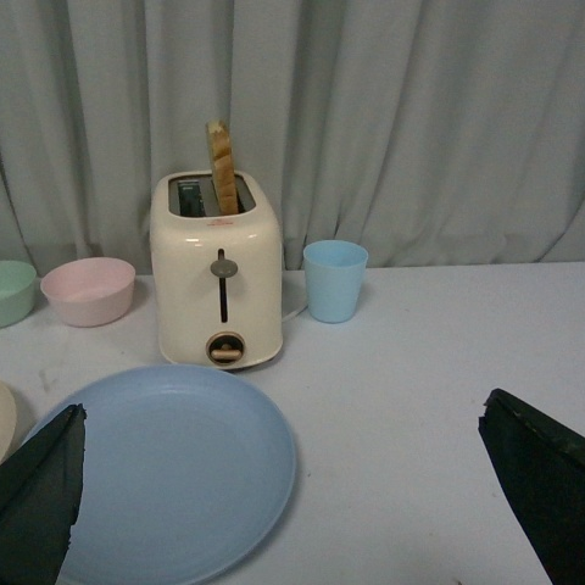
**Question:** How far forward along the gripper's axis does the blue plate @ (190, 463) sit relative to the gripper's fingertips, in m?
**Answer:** 0.208

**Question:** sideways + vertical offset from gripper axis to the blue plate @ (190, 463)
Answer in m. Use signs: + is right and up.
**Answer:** [-0.037, -0.255]

